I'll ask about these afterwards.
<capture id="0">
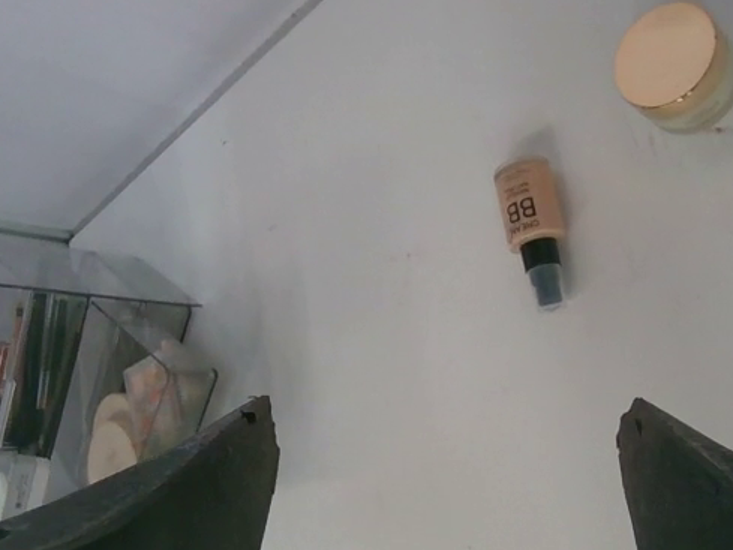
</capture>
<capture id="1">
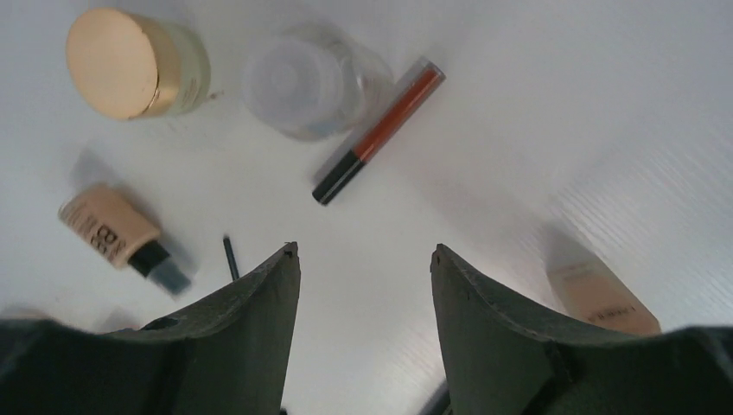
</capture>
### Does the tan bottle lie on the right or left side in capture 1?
left

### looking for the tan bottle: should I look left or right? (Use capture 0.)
right

